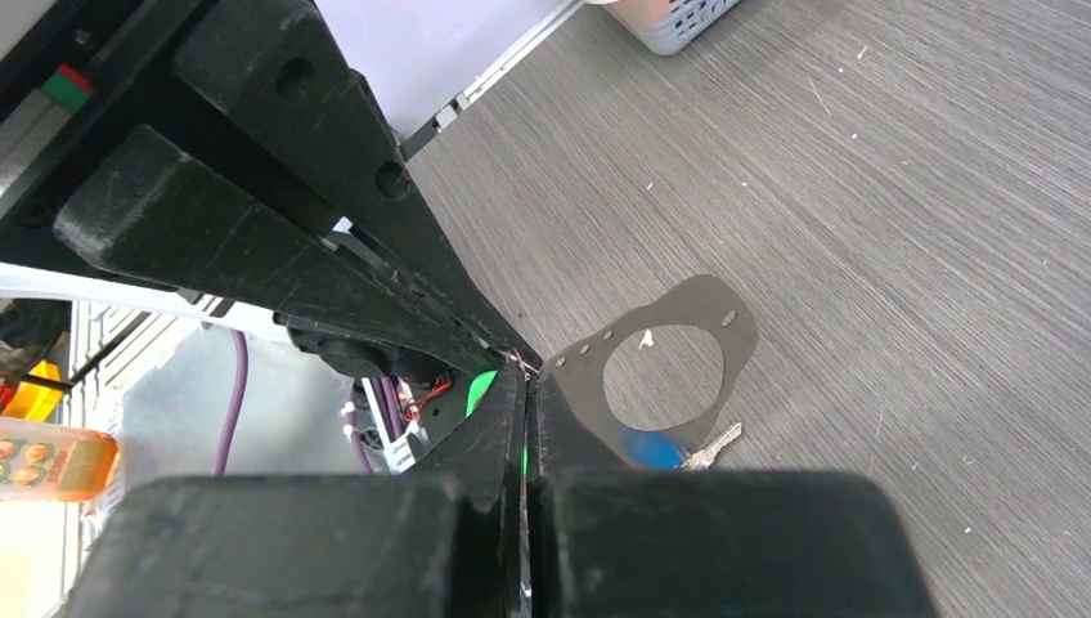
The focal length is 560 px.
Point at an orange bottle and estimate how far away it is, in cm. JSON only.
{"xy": [58, 460], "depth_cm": 57.4}
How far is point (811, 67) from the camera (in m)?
0.394
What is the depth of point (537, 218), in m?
0.466
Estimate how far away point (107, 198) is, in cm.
8.3
